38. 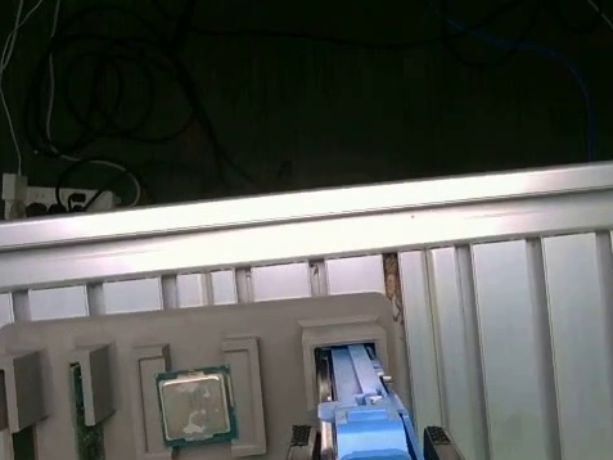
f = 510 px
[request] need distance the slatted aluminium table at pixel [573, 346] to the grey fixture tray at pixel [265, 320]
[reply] About 17.0 cm.
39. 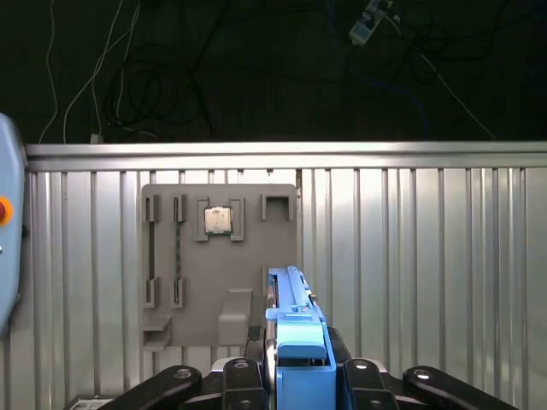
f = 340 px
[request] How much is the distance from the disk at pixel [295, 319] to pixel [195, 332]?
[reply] About 35.8 cm.
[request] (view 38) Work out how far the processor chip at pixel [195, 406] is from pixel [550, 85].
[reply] About 110.6 cm.
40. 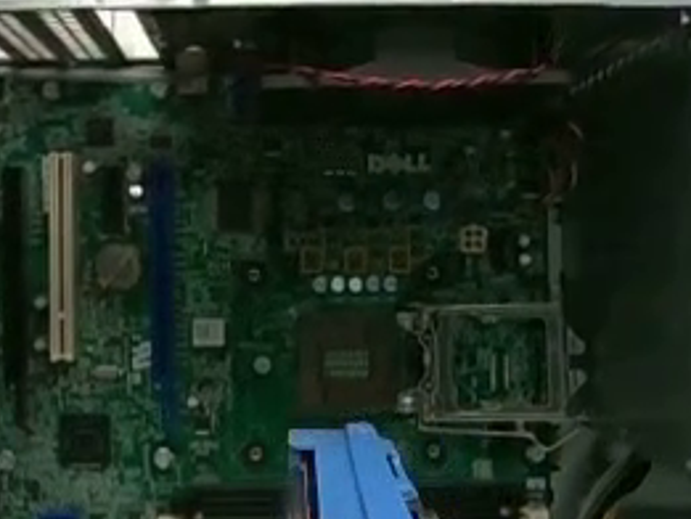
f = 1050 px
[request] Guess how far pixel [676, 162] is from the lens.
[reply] About 32.6 cm.
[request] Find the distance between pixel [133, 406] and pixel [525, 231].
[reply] About 18.0 cm.
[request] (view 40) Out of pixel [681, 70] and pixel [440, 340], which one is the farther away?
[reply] Pixel [440, 340].
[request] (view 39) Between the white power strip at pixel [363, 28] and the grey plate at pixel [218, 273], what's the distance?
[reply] About 123.3 cm.
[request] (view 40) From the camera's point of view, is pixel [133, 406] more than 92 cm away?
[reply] No.
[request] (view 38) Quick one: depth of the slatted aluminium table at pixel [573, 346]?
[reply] About 26.8 cm.
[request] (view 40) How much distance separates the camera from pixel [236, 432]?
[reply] About 43.7 cm.
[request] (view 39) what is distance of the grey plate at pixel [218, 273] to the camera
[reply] About 44.8 cm.
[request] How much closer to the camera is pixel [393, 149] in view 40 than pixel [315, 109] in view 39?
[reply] 85.8 cm.
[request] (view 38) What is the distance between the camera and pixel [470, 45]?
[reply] About 110.0 cm.
